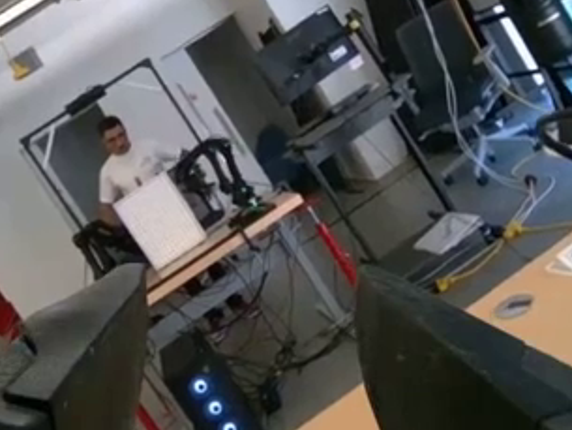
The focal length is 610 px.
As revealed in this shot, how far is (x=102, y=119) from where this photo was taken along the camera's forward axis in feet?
11.150

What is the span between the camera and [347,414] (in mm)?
1204

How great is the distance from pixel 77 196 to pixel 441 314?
350.7cm

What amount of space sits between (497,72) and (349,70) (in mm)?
1090

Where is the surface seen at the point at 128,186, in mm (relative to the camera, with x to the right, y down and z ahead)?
(-886, -157, 3321)

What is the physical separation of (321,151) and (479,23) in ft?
4.963

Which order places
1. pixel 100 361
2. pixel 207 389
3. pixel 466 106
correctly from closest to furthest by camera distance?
pixel 100 361
pixel 207 389
pixel 466 106

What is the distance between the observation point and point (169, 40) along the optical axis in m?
5.002

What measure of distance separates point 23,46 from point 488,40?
3.589 metres

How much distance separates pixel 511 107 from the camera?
3.838 metres

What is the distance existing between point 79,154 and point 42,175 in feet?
0.829

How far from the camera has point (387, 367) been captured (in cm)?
9.3

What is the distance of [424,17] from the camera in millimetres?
4058

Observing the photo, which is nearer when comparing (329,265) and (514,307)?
(514,307)

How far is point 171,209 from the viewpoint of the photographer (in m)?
3.088

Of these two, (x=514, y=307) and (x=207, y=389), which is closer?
(x=514, y=307)

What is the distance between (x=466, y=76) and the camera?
12.794ft

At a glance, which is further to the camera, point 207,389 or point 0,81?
point 0,81

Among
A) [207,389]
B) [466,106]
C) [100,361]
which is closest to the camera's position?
[100,361]

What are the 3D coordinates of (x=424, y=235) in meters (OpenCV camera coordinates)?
(0.738, 0.108, 3.459)

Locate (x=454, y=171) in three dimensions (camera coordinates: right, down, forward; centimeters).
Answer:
(105.3, -27.9, 404.7)

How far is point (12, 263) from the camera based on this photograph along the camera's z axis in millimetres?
4844

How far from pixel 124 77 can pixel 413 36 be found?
190.8cm
